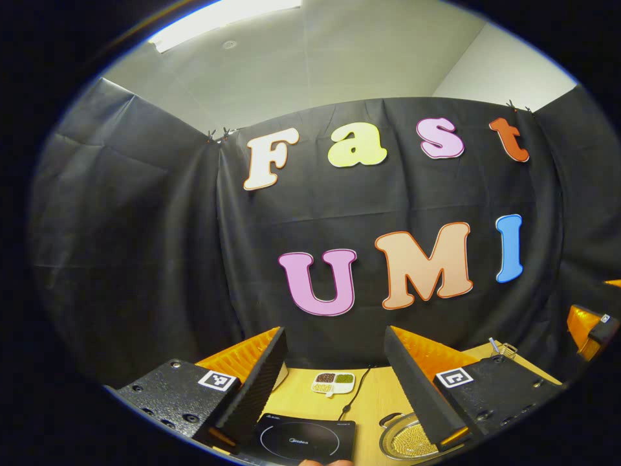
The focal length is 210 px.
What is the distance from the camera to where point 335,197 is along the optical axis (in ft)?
2.568

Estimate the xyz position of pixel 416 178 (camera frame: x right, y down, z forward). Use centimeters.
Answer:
(38.6, -23.0, 66.9)

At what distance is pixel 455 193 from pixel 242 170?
3.175ft

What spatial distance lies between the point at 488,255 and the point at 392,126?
71.0cm

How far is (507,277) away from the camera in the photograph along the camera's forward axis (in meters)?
0.502

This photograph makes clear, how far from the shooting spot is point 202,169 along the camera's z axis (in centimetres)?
90.7

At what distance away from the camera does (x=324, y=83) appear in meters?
1.489

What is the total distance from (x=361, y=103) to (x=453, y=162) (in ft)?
1.773

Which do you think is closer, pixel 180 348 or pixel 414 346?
pixel 414 346

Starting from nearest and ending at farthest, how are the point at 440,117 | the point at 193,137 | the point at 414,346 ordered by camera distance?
the point at 414,346
the point at 440,117
the point at 193,137

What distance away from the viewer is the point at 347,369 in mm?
710

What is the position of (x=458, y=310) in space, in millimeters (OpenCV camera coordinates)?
(533, 326, 567)

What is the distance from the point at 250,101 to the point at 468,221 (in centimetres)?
226.8

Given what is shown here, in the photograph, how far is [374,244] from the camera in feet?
2.324

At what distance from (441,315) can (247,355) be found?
0.751 meters

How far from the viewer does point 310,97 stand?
5.371ft

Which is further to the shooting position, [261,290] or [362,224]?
[261,290]

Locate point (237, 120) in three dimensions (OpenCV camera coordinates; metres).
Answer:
(-0.807, -1.338, 1.803)

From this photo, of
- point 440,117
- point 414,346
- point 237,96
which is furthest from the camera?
point 237,96

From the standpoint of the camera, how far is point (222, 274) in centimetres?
89.9

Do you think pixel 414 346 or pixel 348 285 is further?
pixel 348 285

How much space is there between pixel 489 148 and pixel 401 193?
0.509m

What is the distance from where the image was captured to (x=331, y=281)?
2.483 feet
